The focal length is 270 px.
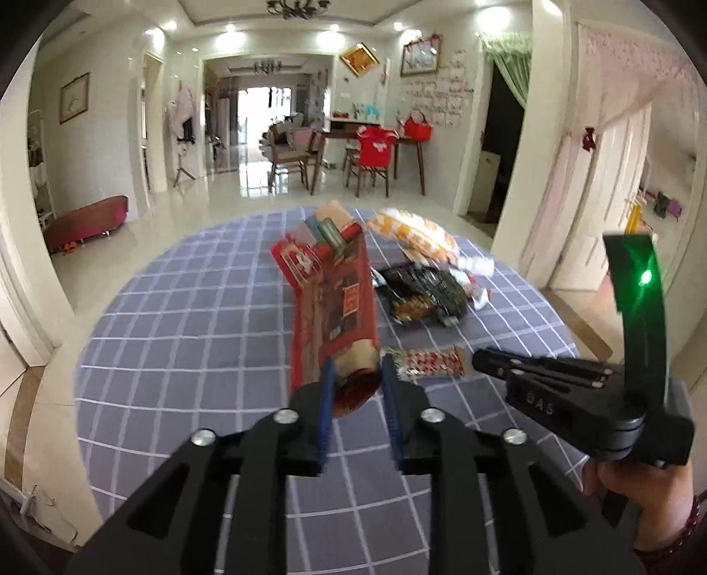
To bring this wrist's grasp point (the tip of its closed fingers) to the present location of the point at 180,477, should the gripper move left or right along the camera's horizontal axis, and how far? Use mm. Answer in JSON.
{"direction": "left", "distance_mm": 48}

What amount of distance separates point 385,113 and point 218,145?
3.037 m

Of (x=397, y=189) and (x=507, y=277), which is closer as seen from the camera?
(x=507, y=277)

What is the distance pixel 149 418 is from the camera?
0.142m

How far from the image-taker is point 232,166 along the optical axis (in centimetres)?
392.4

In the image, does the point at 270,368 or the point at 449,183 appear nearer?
the point at 270,368

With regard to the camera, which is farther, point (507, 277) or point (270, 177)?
point (270, 177)

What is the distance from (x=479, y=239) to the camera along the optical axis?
2266mm

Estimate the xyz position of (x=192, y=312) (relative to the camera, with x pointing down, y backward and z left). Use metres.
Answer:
(0.017, -0.239, 0.165)

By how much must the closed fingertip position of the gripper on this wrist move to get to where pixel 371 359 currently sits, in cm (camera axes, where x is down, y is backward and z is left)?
(-0.7, 1.4, -0.7)

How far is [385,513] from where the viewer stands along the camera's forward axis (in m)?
0.115

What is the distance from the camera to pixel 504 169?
2582 mm

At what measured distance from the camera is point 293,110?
13.997 ft

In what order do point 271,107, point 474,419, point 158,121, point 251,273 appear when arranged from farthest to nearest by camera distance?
point 271,107
point 158,121
point 251,273
point 474,419

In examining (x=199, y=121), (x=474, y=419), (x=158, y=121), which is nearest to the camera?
(x=474, y=419)

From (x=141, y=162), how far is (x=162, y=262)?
10.205 ft

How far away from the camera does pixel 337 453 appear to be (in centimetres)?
14.7

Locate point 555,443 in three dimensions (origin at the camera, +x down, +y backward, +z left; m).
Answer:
(0.116, -0.144, -0.156)

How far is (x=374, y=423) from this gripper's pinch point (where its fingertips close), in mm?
63

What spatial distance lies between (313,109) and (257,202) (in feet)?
9.994

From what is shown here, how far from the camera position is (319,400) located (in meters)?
0.088

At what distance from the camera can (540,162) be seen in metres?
1.276

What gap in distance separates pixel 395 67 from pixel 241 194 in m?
2.996

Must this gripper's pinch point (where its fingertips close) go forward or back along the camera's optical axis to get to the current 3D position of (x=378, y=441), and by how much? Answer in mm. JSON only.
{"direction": "forward", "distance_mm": 25}

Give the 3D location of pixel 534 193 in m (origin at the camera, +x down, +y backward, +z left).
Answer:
(-0.662, -1.391, -1.165)

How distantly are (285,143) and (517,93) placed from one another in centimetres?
498.3

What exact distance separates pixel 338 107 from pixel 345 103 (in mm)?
127
